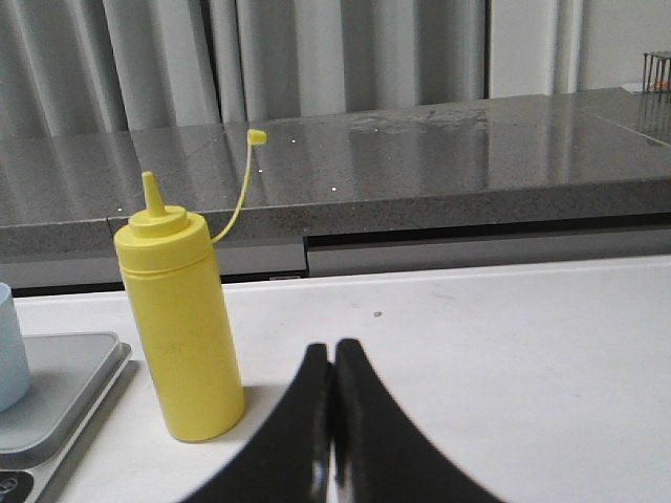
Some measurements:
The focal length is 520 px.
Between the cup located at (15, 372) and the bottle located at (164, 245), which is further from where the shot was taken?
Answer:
The cup.
